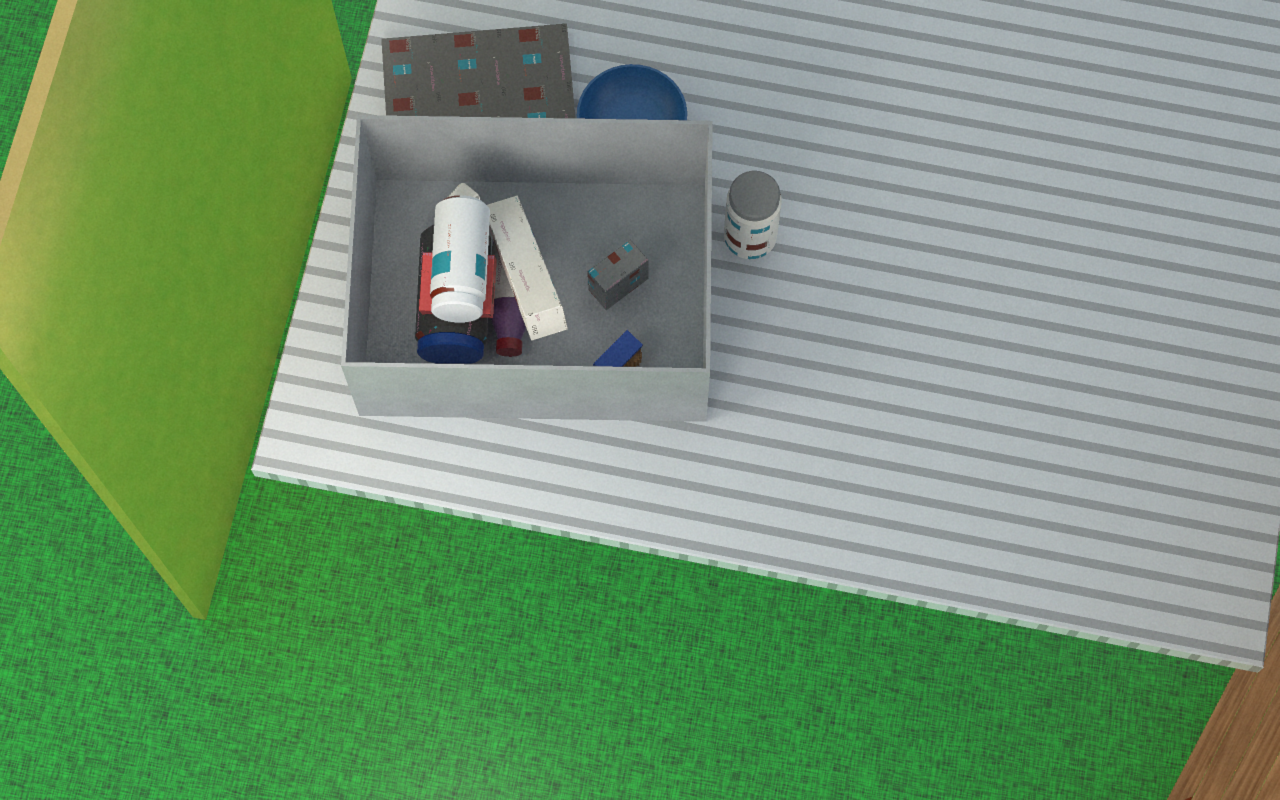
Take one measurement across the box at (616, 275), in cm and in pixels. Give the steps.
True size ≈ 7.5 cm
Endpoints: (592, 294), (644, 255)
Apparent size = sqrt((644 - 592)^2 + (294 - 255)^2) = 65 px
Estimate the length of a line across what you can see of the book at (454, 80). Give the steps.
True size ≈ 22.4 cm
Endpoints: (384, 86), (570, 71)
Apparent size = sqrt((570 - 384)^2 + (86 - 71)^2) = 187 px
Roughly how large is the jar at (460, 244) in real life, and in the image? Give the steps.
True size ≈ 14.3 cm
Endpoints: (456, 321), (463, 195)
Apparent size = sqrt((463 - 456)^2 + (321 - 195)^2) = 126 px
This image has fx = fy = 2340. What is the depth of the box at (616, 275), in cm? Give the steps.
Distance from the camera = focal length * true size / apparent size = 2340 * 7.5 / 65 = 270.0 cm
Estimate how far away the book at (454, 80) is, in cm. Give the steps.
Distance from the camera = focal length * true size / apparent size = 2340 * 22.4 / 187 = 280.3 cm
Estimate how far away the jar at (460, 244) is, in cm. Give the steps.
Distance from the camera = focal length * true size / apparent size = 2340 * 14.3 / 126 = 265.6 cm
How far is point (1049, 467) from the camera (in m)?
2.679
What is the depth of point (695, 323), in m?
2.734
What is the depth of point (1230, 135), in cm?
281.3
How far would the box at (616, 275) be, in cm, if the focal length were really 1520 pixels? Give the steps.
Distance from the camera = focal length * true size / apparent size = 1520 * 7.5 / 65 = 175.4 cm
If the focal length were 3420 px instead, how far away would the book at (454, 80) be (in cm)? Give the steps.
Distance from the camera = focal length * true size / apparent size = 3420 * 22.4 / 187 = 409.7 cm
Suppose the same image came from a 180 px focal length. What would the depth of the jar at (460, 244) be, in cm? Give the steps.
Distance from the camera = focal length * true size / apparent size = 180 * 14.3 / 126 = 20.4 cm
